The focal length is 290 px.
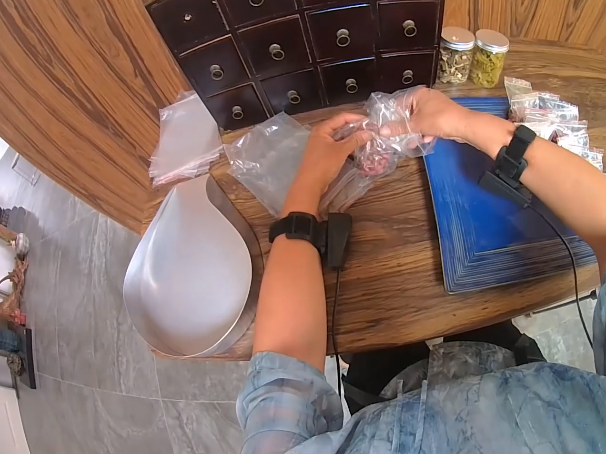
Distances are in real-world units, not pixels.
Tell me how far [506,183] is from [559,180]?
8.0 cm

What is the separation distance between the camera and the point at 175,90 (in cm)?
69.1

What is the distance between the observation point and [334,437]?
0.732 feet

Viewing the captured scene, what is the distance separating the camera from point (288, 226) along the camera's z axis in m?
0.358

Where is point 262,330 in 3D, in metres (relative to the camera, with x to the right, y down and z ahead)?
(-0.050, 0.118, 0.320)

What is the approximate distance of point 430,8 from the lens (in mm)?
298

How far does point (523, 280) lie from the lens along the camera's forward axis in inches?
11.87

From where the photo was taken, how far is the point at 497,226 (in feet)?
1.184

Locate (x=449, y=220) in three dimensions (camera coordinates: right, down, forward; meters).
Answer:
(0.187, -0.008, 0.344)

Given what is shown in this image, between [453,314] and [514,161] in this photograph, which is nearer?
[514,161]

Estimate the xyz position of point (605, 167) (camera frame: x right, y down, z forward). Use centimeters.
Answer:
(52.4, -10.7, 29.7)

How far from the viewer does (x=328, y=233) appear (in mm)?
368

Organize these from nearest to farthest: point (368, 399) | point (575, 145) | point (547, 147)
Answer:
point (547, 147) → point (575, 145) → point (368, 399)

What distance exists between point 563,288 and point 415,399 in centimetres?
26.0

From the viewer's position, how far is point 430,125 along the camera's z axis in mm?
313

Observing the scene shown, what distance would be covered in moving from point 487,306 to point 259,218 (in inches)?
13.76

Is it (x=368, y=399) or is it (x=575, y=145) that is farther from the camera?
(x=368, y=399)

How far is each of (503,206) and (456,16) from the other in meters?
0.516

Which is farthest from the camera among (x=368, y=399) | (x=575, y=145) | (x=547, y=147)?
(x=368, y=399)

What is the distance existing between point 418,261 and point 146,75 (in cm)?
78.6

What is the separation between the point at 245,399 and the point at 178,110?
0.585 m

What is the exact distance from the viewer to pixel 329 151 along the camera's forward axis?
0.370m
